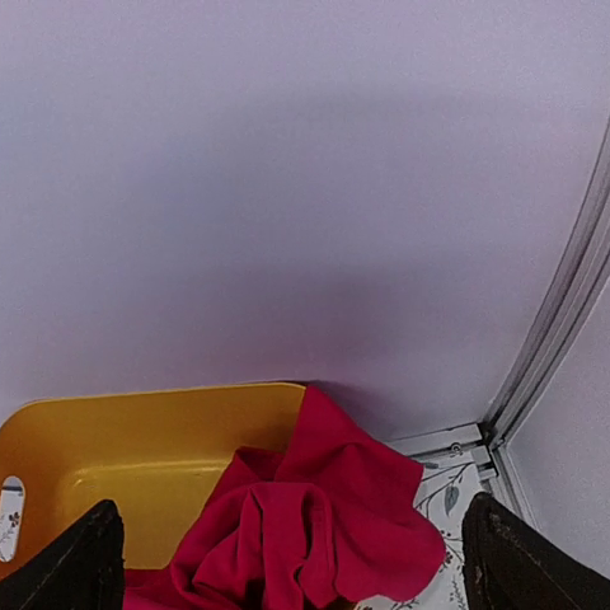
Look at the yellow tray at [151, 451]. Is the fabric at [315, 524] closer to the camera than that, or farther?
closer
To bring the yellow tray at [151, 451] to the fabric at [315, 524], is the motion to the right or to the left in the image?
right
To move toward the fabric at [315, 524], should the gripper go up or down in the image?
down
